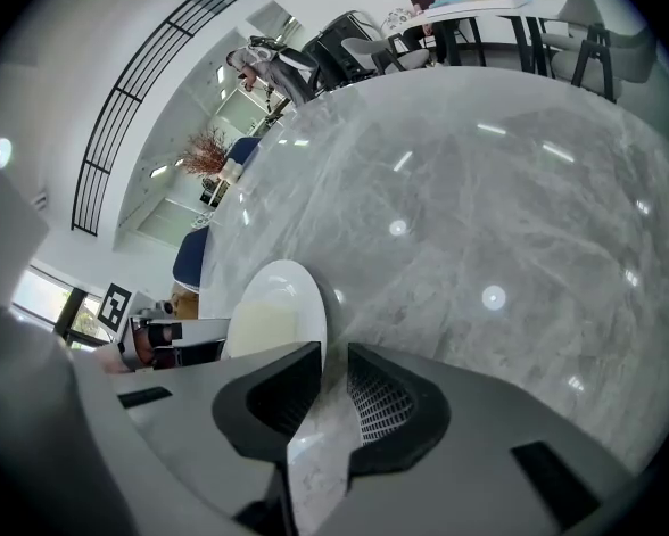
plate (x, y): (288, 279)
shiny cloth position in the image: Not in view.
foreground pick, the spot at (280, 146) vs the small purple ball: Not in this picture.
